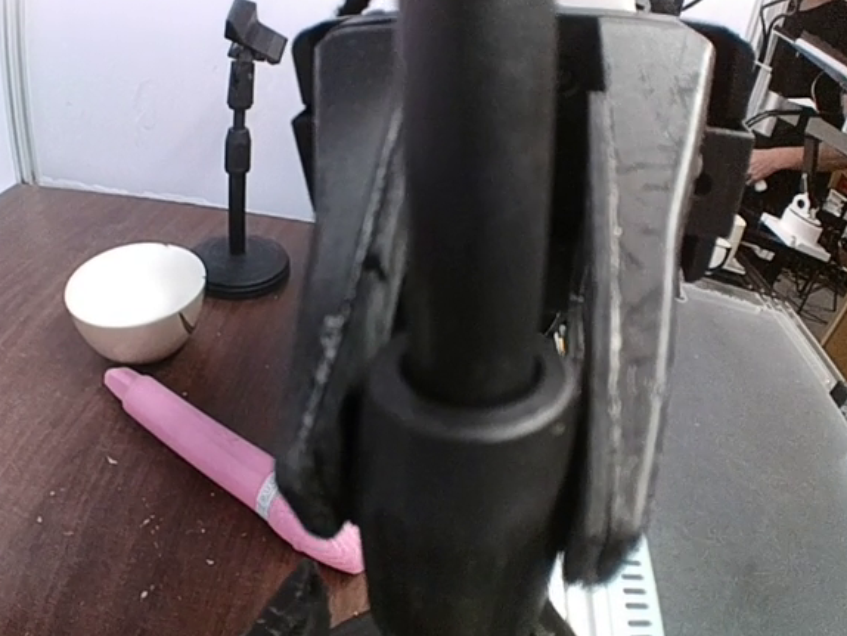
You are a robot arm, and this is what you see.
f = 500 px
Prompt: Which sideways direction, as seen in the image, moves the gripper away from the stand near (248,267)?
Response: Right.

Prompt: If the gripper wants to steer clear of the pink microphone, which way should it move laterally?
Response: Right.

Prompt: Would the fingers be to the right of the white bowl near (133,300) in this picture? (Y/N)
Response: Y.

